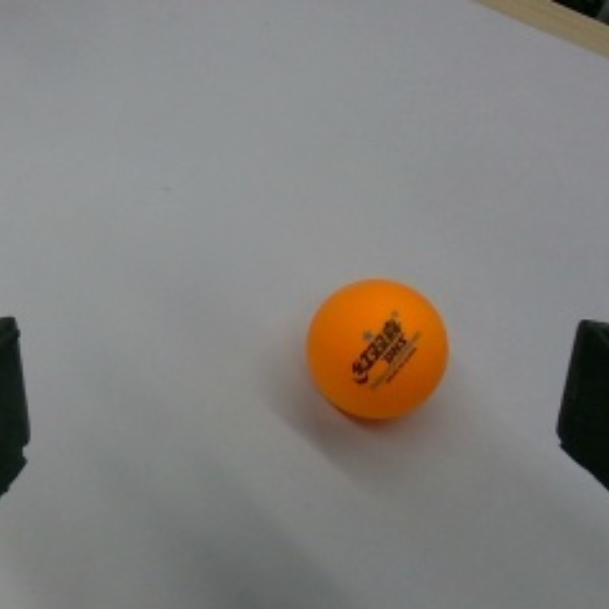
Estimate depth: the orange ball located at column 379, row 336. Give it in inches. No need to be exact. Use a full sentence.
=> Measured from the camera, the orange ball located at column 379, row 336 is 6 in away.
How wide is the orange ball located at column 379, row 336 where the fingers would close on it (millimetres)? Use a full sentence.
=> The orange ball located at column 379, row 336 has a width of 37 mm.
